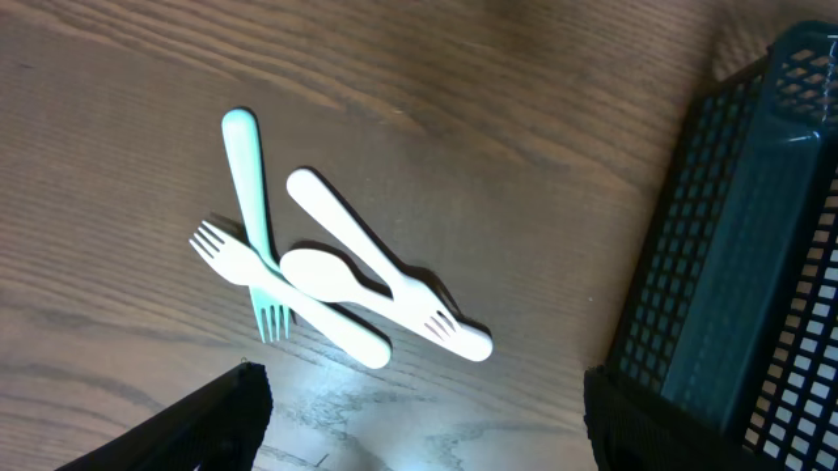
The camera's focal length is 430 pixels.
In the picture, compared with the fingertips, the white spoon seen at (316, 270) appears higher.
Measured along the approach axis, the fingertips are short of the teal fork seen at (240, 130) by 21.9cm.
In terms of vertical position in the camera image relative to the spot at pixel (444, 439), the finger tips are further up.
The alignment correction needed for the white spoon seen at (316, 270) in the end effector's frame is 7.3cm left and 7.8cm down.
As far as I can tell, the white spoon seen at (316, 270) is 29.3cm from the camera.
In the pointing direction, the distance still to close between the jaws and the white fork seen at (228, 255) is 17.9cm.
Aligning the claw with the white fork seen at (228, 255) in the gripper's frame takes 13.0cm left and 6.5cm down.
